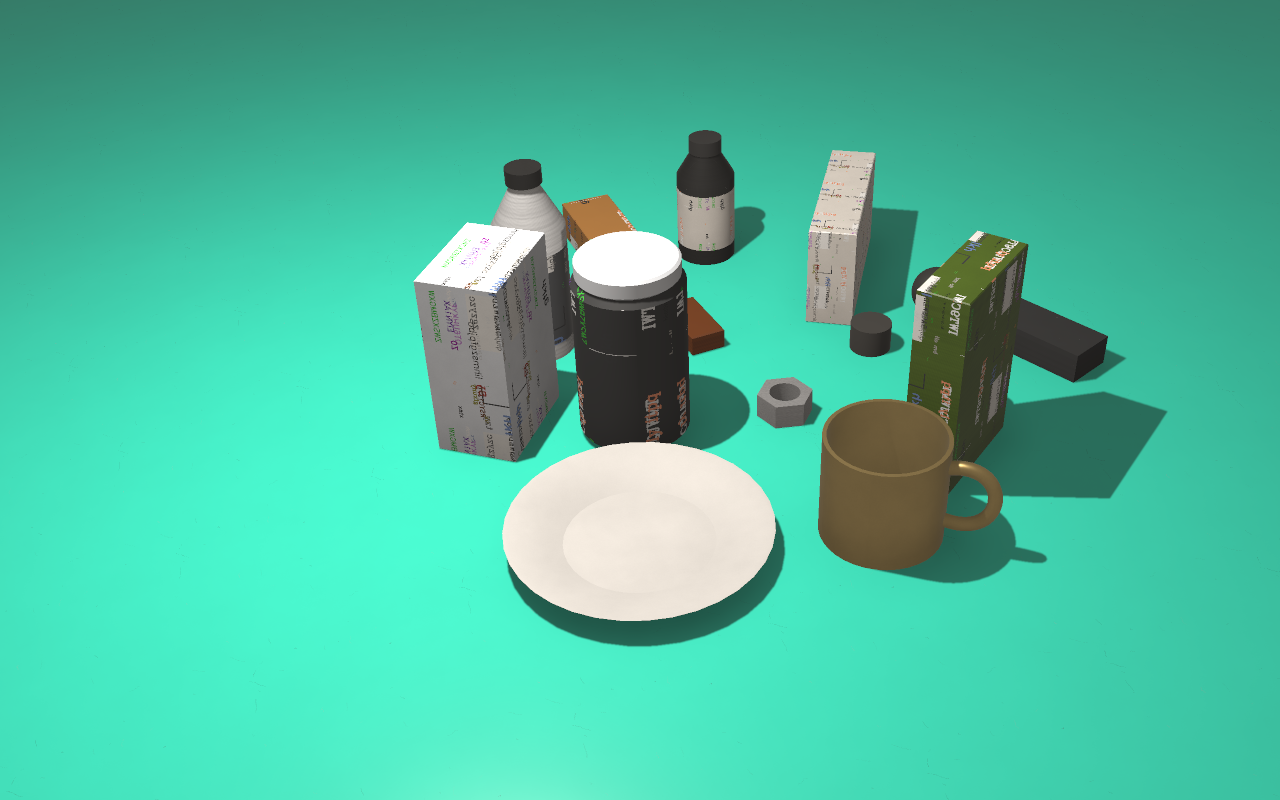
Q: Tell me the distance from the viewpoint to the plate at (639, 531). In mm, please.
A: 975 millimeters
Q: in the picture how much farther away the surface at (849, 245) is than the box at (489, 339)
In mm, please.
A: 156 millimeters
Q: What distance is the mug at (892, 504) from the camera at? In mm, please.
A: 904 millimeters
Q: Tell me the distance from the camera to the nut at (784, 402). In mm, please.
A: 1068 millimeters
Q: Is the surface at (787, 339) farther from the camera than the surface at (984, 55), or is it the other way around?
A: the surface at (984, 55)
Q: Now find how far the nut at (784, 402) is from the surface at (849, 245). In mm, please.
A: 166 millimeters
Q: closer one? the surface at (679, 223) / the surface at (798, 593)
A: the surface at (798, 593)
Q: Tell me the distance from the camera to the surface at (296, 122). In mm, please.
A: 1597 millimeters
